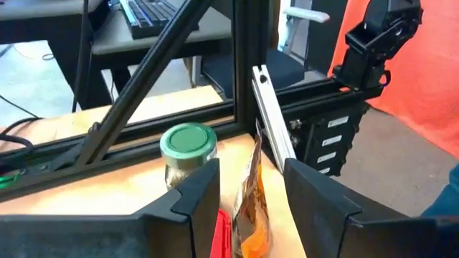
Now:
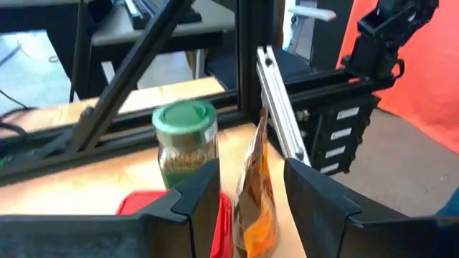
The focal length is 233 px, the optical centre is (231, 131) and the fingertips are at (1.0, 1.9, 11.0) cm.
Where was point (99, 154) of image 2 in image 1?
[106, 166]
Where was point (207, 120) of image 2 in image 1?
[208, 144]
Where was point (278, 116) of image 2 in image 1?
[272, 129]
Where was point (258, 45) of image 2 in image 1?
[254, 63]
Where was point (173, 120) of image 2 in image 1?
[178, 146]
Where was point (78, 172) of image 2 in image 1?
[86, 184]
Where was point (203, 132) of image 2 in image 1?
[205, 157]
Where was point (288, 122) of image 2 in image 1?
[281, 134]
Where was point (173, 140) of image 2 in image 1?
[179, 163]
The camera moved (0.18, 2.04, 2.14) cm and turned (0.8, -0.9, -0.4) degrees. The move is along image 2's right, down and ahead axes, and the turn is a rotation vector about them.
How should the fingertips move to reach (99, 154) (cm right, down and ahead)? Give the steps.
In image 1: (106, 166)
Lens distortion: small
With the camera's turn undone = (106, 166) rotated by (-0.8, 0.9, 0.4) degrees = (110, 168)
Parallax in y = 168 - 154 = 14 px
Pixels from centre = 168 - 131 = 37 px
Depth = (focal length · move down - pixels from centre · move ahead) / parallax = (233 · 2.04 - 37 · 2.14) / 14 = (475.32 - 79.18) / 14 = 396.14 / 14 = 28.3 cm
Right of the camera ≈ -16.2 cm
Down from the camera ≈ 2.8 cm
Offset = (right, down, depth) - fingertips = (-16.2, 2.8, 28.3) - (1.0, 1.9, 11.0) = (-17.2, 0.9, 17.3) cm
Between the fingers? no
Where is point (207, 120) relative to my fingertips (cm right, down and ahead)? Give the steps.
In image 1: (208, 144)
Lens distortion: small
With the camera's turn undone = (208, 144) rotated by (-0.8, 0.9, 0.4) degrees = (212, 147)
Parallax in y = 147 - 120 = 27 px
Pixels from centre = 147 - 131 = 16 px
Depth = (focal length · move down - pixels from centre · move ahead) / parallax = (233 · 2.04 - 16 · 2.14) / 27 = (475.32 - 34.24) / 27 = 441.08 / 27 = 16.3 cm
Right of the camera = (x - centre x) · depth / focal length = (207 - 231) · 16.3 / 233 = -1.7 cm
Down from the camera = (y - centre y) · depth / focal length = (120 - 131) · 16.3 / 233 = -0.8 cm
Offset = (right, down, depth) - fingertips = (-1.7, -0.8, 16.3) - (1.0, 1.9, 11.0) = (-2.7, -2.7, 5.3) cm
Between the fingers? no
